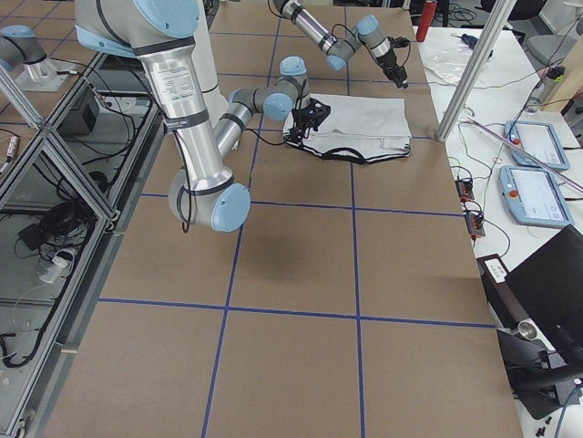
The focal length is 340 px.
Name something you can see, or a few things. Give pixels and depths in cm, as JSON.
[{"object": "aluminium frame post", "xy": [500, 15], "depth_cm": 101.4}, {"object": "steel cup", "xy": [527, 328], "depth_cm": 105.5}, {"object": "black laptop", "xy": [548, 285], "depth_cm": 86.7}, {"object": "red cylinder bottle", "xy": [428, 13], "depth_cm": 197.0}, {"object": "clear plastic sheet", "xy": [450, 61], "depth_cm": 197.0}]
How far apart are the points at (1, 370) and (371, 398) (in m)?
1.741
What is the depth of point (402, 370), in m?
0.925
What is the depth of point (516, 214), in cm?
131.5
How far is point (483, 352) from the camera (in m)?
0.949
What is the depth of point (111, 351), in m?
0.951
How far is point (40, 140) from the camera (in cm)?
152.8
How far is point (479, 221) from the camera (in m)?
1.272
